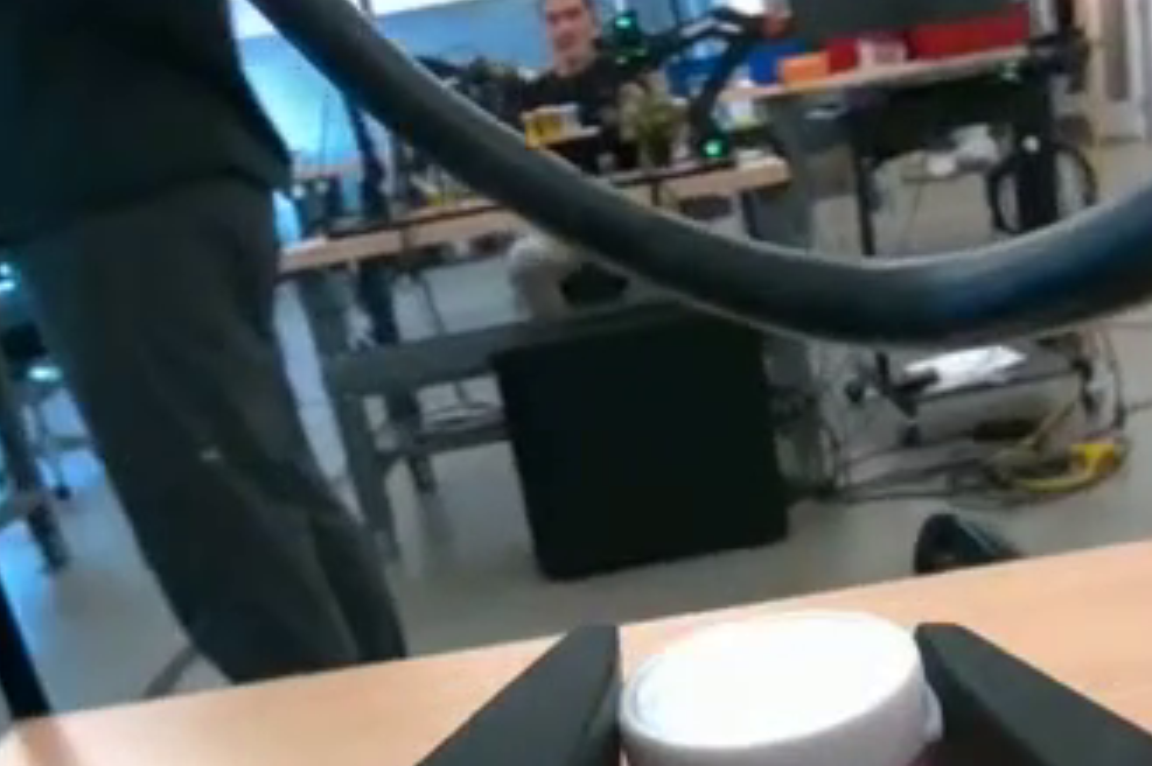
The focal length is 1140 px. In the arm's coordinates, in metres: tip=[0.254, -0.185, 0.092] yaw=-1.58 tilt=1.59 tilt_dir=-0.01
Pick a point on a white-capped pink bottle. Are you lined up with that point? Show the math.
White-capped pink bottle: at (782, 725)
Going straight down, the gripper lands at: (795, 682)
Error right in the picture ≈ -0.002 m
Error up in the picture ≈ -0.016 m
Picture right, in the arm's axes = (cos(yaw), sin(yaw)) = (cos(-1.58), sin(-1.58)) = (-0.009, -1.000)
Picture up, in the arm's axes = (-sin(yaw), cos(yaw)) = (1.000, -0.009)
Move = error right · picture right + error up · picture up = -0.002 · (-0.009, -1.000) + (-0.016) · (1.000, -0.009) = (-0.016, 0.002) m
Goal = tip + move = (0.254, -0.185) + (-0.016, 0.002) = (0.238, -0.183) m
Distance to move = √((-0.016)² + 0.002²) = 0.016 m
Lined up (within 0.02 m)? 0.016 < 0.02, so yes
